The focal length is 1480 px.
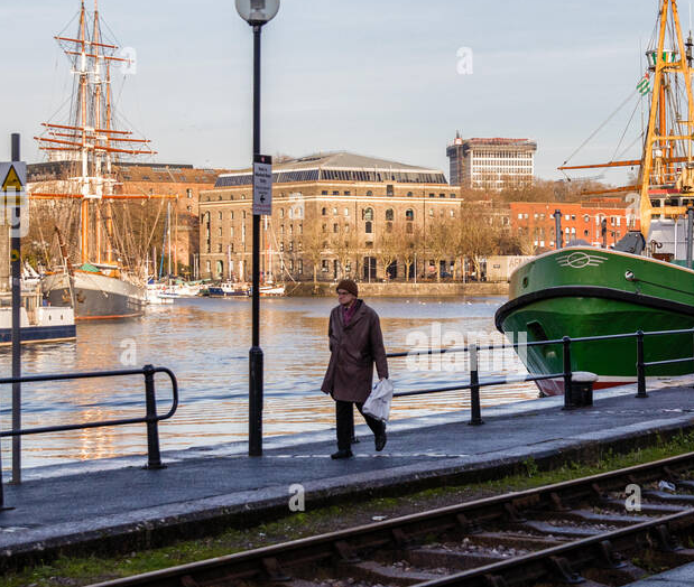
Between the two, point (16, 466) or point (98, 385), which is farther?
point (98, 385)

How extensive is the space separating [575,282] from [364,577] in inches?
1061

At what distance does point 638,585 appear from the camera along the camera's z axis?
10.0 meters

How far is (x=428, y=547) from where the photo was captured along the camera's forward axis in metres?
11.6

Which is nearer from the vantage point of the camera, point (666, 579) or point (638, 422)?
point (666, 579)

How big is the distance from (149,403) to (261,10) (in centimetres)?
438

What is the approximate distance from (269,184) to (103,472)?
141 inches

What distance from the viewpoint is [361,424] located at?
26027 millimetres

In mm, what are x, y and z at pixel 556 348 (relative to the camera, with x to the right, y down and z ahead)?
(5361, 1410, 37597)

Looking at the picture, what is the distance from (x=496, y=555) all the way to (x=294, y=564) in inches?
62.1

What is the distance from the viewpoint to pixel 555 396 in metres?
23.7

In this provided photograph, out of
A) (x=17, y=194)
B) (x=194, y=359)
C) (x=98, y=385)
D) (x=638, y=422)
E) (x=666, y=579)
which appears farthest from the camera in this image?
(x=194, y=359)

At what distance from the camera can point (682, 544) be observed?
11784 millimetres

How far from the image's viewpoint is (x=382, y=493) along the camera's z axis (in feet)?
46.0

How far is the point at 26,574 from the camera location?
1038cm

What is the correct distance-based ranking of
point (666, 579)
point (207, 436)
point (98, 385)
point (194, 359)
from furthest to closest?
1. point (194, 359)
2. point (98, 385)
3. point (207, 436)
4. point (666, 579)

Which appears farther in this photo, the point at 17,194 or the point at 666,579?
the point at 17,194

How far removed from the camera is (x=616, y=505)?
13522 millimetres

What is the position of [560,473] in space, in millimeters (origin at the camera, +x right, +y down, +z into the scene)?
(2283, 1927, 15681)

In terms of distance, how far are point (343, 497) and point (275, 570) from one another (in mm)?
3363

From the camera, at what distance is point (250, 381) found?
16.0 m

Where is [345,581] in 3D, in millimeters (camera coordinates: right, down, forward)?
(-11, 2031, 10333)

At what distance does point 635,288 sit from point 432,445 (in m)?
19.7
